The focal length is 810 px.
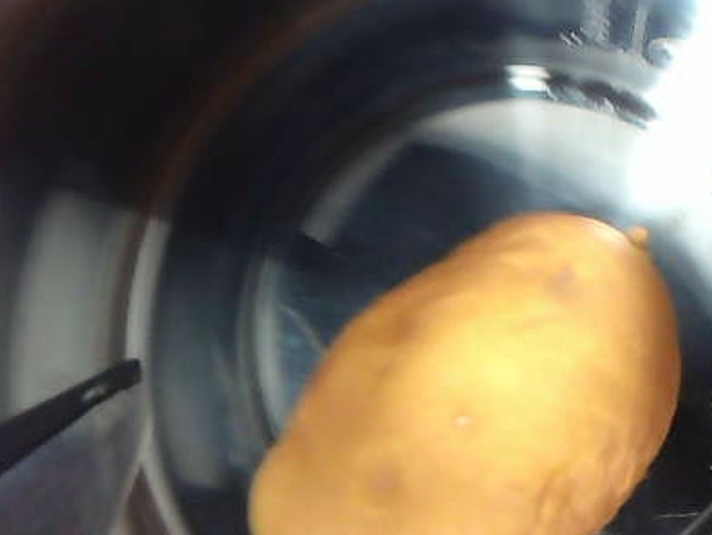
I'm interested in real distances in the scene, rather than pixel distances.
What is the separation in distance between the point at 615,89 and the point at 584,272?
0.266ft

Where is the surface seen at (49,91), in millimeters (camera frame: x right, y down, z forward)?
(-61, -35, 169)

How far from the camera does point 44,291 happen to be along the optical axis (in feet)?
0.587

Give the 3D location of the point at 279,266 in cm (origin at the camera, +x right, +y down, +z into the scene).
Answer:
(-2.0, 0.0, 22.1)

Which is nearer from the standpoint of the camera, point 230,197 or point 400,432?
point 400,432

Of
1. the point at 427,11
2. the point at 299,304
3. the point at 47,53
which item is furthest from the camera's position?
the point at 299,304

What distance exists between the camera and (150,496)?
192 mm

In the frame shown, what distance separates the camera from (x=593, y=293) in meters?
0.142

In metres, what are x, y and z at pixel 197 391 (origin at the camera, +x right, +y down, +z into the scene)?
(-0.038, 0.030, 0.206)

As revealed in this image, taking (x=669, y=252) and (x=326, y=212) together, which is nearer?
(x=669, y=252)

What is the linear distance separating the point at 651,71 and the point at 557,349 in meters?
0.092

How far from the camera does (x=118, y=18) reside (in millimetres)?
170

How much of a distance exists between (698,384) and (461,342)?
87 mm

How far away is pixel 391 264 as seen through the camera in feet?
0.724

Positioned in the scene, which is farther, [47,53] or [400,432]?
[47,53]

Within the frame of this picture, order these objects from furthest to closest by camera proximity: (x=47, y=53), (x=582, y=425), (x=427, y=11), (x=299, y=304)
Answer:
(x=299, y=304) > (x=427, y=11) > (x=47, y=53) > (x=582, y=425)

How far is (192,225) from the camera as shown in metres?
0.206

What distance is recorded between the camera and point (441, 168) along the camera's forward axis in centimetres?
22.1

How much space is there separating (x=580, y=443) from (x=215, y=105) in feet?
0.381

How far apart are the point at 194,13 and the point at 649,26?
0.339ft

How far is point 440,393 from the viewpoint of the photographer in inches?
5.53

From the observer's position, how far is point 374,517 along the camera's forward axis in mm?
143

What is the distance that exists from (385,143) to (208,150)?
0.049 m
